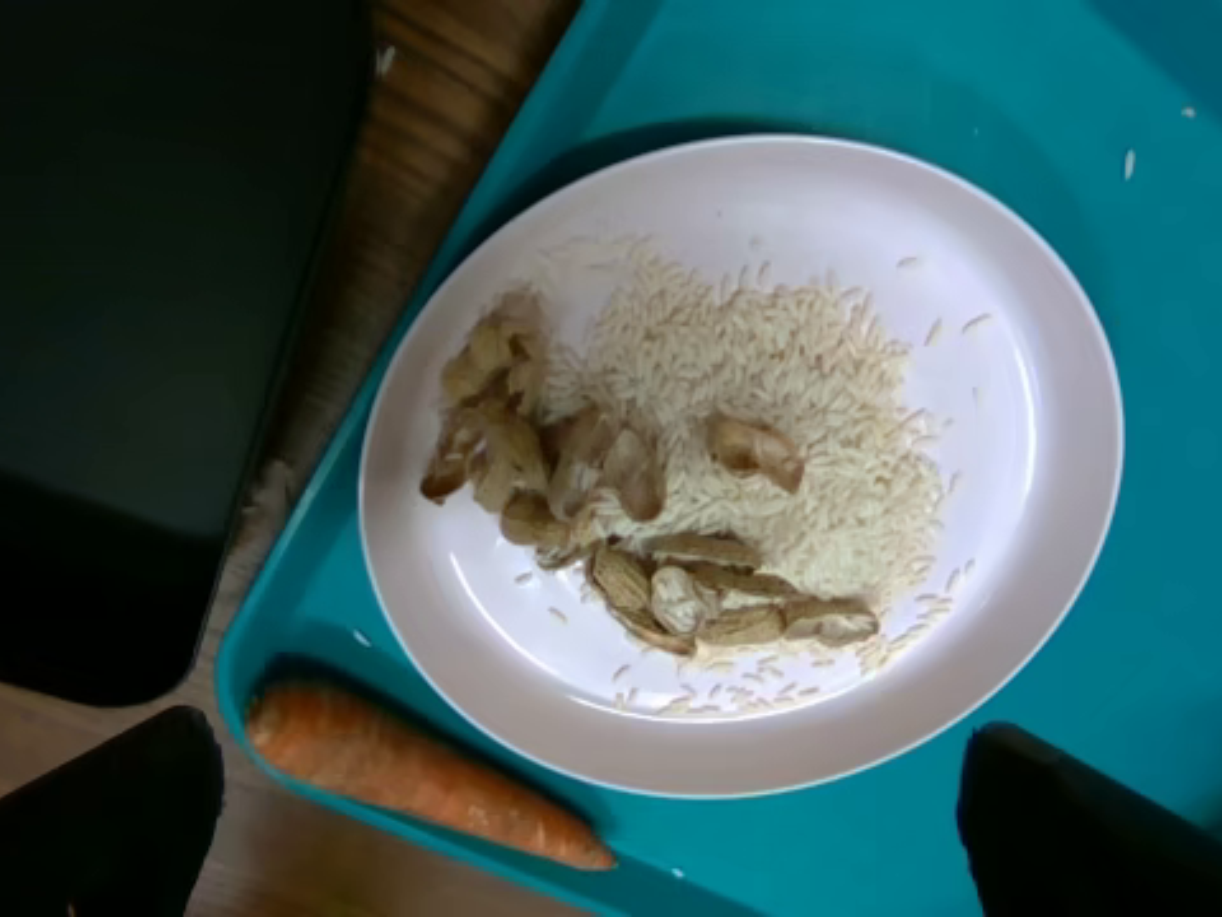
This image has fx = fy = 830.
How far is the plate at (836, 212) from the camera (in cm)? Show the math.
Actual size: about 18.2 cm
Opposite edges: (362, 466), (1121, 466)
Size in pixels = 1121 - 362 = 759 px
Distance from the camera = focal length * actual size / size in pixels = 830 * 18.2 / 759 = 19.9 cm
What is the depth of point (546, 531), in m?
0.20
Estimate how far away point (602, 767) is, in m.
0.25
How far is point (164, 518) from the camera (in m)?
0.23
